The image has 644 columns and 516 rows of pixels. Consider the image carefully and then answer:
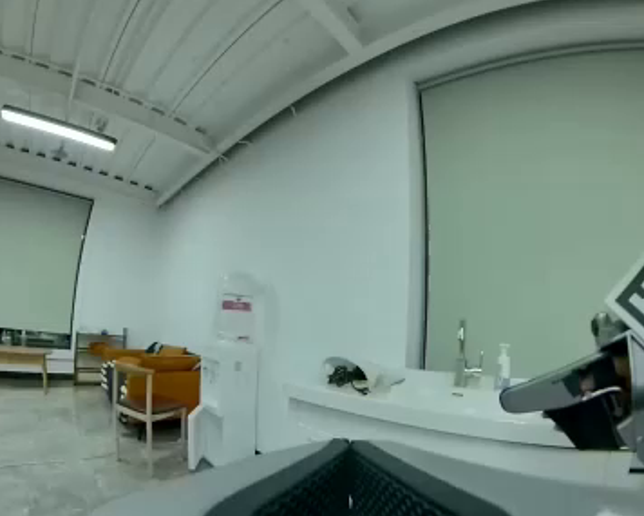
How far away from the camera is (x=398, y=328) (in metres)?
1.19

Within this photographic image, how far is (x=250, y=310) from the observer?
1.86 m

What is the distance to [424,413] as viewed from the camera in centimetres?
56.3

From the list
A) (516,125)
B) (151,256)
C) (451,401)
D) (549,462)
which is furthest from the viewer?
(151,256)

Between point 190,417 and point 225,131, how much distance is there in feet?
9.00

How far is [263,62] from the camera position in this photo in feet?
6.66

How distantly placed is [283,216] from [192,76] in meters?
1.53

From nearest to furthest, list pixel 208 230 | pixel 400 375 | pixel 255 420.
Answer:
pixel 400 375, pixel 255 420, pixel 208 230

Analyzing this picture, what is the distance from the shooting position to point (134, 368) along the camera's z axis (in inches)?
56.35

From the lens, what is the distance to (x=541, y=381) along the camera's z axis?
0.512 feet

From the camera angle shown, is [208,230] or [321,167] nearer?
[321,167]

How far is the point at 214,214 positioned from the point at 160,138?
1213 mm

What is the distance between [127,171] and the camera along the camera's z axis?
3573 mm

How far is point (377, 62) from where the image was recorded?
6.110ft

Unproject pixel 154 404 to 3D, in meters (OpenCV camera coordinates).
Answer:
(-1.119, 0.906, 1.488)

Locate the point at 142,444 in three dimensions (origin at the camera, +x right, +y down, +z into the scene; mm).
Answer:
(-1421, 1345, 1599)

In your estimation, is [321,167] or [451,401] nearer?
[451,401]

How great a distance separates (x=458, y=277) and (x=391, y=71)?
58.71 inches

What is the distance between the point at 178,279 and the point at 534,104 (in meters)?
3.65

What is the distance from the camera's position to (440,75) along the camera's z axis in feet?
5.39

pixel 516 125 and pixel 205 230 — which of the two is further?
pixel 205 230

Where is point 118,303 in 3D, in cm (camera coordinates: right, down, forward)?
(-296.2, 54.8, 349.9)

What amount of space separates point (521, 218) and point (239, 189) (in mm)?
2310
